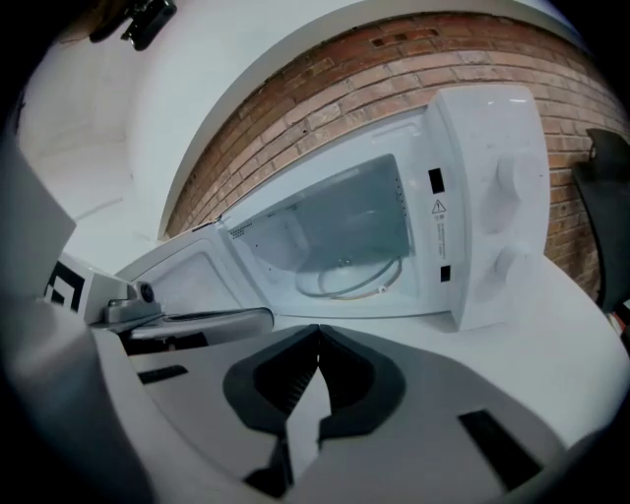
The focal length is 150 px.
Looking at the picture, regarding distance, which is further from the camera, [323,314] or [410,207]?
[323,314]

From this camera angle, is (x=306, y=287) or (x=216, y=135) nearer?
(x=306, y=287)

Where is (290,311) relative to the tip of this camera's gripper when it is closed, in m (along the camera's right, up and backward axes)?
(-0.050, -0.081, -0.210)

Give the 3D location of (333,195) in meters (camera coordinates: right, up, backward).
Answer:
(0.047, 0.158, -0.404)

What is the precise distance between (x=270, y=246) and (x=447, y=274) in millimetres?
358

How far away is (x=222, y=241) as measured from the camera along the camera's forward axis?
0.25 m

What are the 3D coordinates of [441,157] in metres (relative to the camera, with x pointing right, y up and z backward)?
(0.106, 0.079, -0.092)

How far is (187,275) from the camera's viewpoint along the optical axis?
0.640ft

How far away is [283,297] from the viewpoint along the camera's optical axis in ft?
1.06

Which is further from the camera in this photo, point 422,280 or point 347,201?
point 347,201

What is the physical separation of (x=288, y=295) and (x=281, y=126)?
1.819 feet

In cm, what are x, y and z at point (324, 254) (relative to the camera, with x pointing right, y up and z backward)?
(2.3, -0.9, -44.0)

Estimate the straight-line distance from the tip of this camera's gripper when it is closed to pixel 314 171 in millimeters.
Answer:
141

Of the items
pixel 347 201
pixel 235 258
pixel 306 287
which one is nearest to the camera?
pixel 235 258

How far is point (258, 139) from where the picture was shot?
0.48 metres

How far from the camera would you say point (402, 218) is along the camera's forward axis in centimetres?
35.0

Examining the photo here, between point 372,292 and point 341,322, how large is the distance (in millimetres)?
84

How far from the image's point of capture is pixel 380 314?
0.22 m

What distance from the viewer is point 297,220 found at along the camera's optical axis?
0.47 metres

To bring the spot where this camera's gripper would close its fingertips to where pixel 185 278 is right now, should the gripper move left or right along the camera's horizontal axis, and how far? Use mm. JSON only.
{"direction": "left", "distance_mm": 202}

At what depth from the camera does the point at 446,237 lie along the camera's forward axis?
121mm

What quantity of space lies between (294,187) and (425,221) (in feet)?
0.47

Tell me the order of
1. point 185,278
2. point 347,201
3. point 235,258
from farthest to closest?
point 347,201, point 235,258, point 185,278

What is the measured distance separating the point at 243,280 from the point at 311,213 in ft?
0.92

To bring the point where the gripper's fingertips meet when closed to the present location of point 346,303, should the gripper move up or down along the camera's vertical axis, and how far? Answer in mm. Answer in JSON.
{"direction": "down", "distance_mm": 37}

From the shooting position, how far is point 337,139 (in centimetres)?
12.1

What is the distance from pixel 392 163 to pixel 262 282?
0.30m
